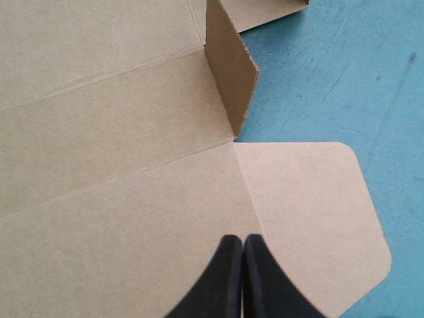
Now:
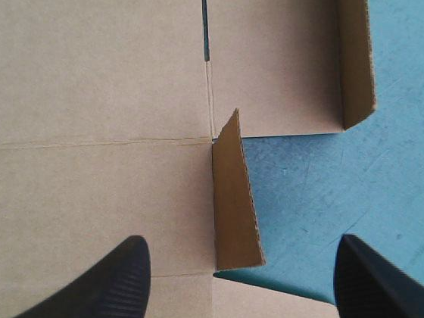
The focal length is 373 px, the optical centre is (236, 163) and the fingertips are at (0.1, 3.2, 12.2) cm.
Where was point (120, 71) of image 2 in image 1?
[117, 15]
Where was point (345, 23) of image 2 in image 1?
out of view
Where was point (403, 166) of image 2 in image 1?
[365, 23]
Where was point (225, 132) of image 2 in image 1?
[208, 16]
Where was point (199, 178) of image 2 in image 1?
[201, 76]
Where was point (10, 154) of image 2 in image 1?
[49, 101]
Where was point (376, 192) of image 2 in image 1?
[349, 49]
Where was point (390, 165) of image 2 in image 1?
[354, 25]
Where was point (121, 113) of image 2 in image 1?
[126, 46]
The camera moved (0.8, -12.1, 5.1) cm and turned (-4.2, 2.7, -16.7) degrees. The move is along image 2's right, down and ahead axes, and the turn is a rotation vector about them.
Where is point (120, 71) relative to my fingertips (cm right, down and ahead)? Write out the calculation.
In image 1: (117, 15)
Lens distortion: small
Corrected for the turn = (117, 15) rotated by (4.2, -2.7, 16.7) degrees = (147, -52)
Shift in y = -52 - 71 = -123 px
Pixels from centre = -52 - 163 = -215 px
Depth = (focal length × move down - pixels from centre × move ahead) / shift = (373 × (-12.1) - (-215) × 5.1) / (-123) = (-4513.3 - (-1096.5)) / (-123) = -3416.8 / (-123) = 27.8 cm
Right of the camera = (x - centre x) × depth / focal length = (120 - 236) × 27.8 / 373 = -8.6 cm
Down from the camera = (y - centre y) × depth / focal length = (71 - 163) × 27.8 / 373 = -6.9 cm
From the fingertips = (right, down, depth) - fingertips = (-8.6, -6.9, 27.8) - (0.1, 3.2, 12.2) = (-8.7, -10.1, 15.6) cm
Would closing now pinch that exact spot? no
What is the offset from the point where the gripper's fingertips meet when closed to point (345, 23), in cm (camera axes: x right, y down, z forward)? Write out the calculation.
In image 1: out of view, so can't triangulate
Depth ≈ 28.0 cm
Right of the camera = (x - centre x) × depth / focal length = (345 - 236) × 28.0 / 373 = 8.2 cm
Down from the camera = (y - centre y) × depth / focal length = (23 - 163) × 28.0 / 373 = -10.5 cm
From the fingertips = (right, down, depth) - fingertips = (8.2, -10.5, 28.0) - (0.1, 3.2, 12.2) = (8.1, -13.7, 15.8) cm
Would closing now pinch that exact spot? no
